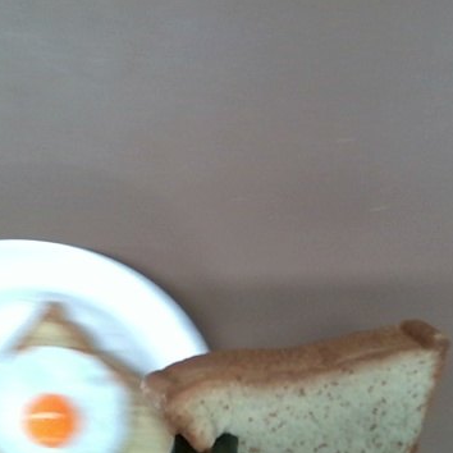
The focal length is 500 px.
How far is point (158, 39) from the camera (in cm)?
29.3
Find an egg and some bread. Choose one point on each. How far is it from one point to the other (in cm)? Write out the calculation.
Egg: at (53, 406), depth: about 32.6 cm
Bread: at (326, 415), depth: about 17.6 cm
Offset in the image plane: about 15.8 cm
Depth offset = 32.6 - 17.6 = 15.0 cm
Distance = sqrt(offset in the image plane^2 + depth offset^2) = sqrt(15.8^2 + 15.0^2) = 21.8 cm
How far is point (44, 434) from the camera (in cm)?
32.9
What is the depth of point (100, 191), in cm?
31.0
